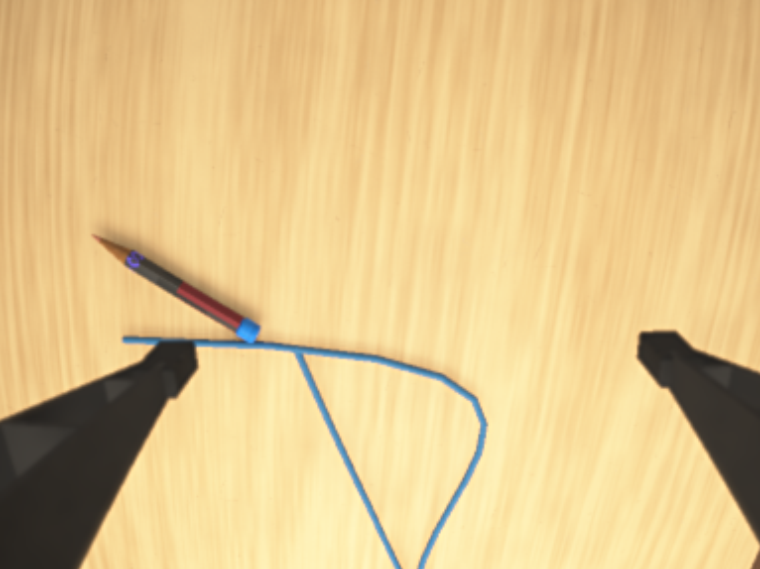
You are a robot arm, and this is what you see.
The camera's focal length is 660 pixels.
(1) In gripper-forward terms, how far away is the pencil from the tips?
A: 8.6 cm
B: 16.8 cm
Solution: B
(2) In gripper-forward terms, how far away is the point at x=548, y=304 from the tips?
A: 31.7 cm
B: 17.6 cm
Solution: B
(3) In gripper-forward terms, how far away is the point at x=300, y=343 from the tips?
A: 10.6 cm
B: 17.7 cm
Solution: B
